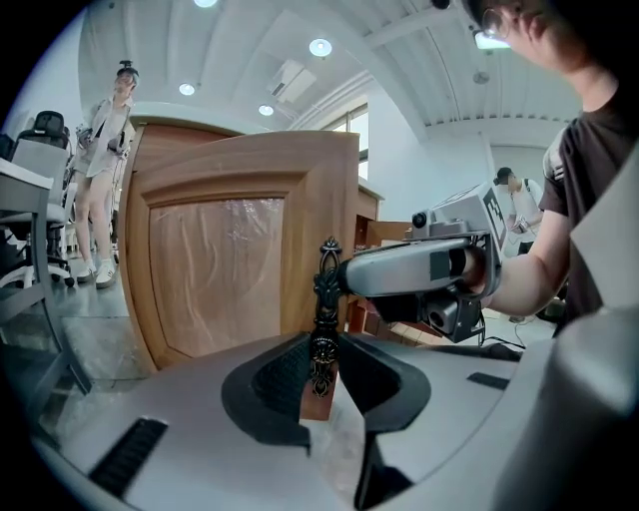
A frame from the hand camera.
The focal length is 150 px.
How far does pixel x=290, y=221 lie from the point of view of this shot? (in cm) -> About 9.6 cm
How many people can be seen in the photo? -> Three people
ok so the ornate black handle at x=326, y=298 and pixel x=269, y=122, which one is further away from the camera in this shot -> Pixel x=269, y=122
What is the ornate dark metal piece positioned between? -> The gripper's two black jaws
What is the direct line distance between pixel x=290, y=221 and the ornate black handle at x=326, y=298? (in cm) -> About 5.6 cm
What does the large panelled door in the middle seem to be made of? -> It seems to be made of wood.
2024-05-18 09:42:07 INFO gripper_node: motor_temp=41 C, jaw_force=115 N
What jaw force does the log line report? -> The log line reports a jaw force of 115 N.
